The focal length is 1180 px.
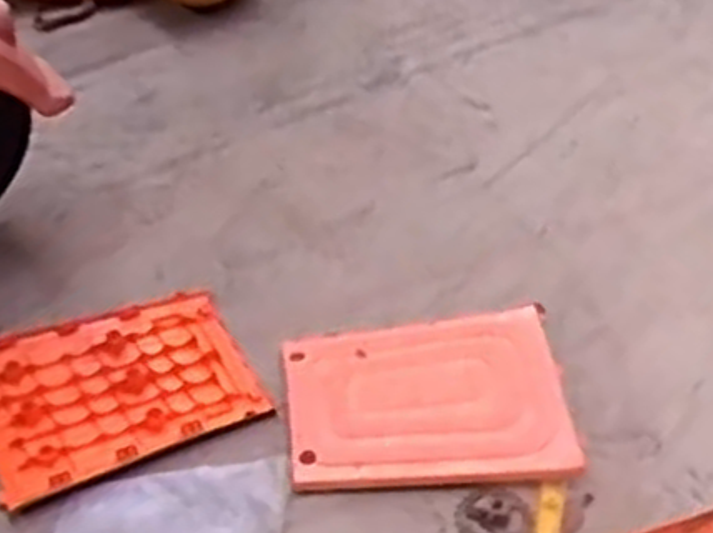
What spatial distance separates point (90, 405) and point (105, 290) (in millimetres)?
249

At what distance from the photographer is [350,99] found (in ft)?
6.629

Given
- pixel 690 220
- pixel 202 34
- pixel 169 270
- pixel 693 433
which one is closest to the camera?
pixel 693 433

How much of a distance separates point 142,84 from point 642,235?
81.6 cm

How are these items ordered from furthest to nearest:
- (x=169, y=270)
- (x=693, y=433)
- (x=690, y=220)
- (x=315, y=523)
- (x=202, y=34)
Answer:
(x=202, y=34)
(x=690, y=220)
(x=169, y=270)
(x=693, y=433)
(x=315, y=523)

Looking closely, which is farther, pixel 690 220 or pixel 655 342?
pixel 690 220

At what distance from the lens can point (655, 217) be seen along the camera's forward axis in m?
1.801

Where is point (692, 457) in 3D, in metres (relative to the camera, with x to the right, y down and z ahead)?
(0.408, 0.232, 1.425)

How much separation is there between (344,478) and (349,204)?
522 mm

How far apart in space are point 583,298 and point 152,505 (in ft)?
2.183

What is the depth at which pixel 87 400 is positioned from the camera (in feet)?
4.595

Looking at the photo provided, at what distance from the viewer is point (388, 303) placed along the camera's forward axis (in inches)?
64.04

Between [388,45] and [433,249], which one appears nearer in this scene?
[433,249]

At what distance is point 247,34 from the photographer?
2076mm

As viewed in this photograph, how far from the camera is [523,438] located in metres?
1.412

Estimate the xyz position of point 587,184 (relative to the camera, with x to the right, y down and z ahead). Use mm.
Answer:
(364, -129, 1865)

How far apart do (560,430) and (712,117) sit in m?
0.891

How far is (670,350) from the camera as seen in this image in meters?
1.556

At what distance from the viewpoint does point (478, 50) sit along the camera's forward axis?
218.5 cm

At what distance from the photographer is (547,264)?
1695mm

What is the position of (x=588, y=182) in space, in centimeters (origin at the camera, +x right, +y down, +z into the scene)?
(36.7, -13.2, 186.8)

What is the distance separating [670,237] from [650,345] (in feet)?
0.817

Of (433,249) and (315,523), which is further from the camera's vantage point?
(433,249)
